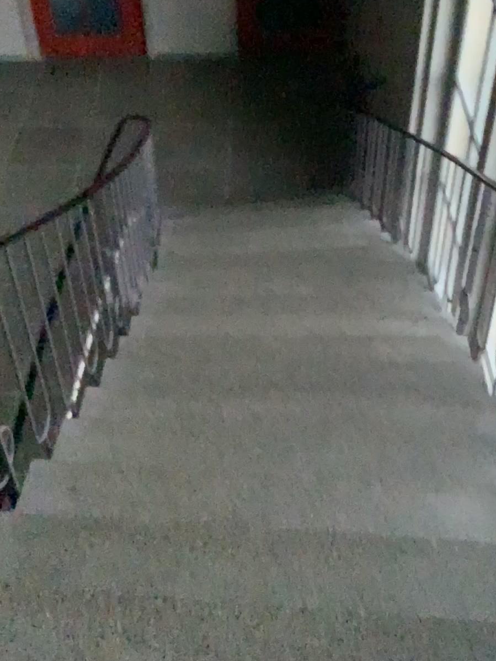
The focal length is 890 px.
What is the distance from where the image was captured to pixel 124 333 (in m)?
4.13

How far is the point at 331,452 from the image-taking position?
118 inches

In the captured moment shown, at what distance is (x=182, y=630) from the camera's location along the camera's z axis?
2.10 metres

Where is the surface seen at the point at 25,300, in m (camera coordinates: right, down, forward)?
(-0.70, -0.10, 2.82)

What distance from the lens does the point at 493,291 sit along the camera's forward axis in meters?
4.67

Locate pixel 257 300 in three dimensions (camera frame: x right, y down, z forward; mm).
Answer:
(49, -161, 4654)

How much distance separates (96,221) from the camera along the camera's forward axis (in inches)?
151

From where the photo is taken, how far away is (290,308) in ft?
14.9

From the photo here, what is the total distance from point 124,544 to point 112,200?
2.15m

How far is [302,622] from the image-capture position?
214 cm

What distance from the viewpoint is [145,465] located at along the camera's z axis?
288 cm

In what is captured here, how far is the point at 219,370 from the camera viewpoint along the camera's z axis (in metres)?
3.72

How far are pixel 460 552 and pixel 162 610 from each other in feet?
2.70

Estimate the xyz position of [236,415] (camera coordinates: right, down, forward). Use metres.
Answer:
(-0.04, 0.31, 3.29)
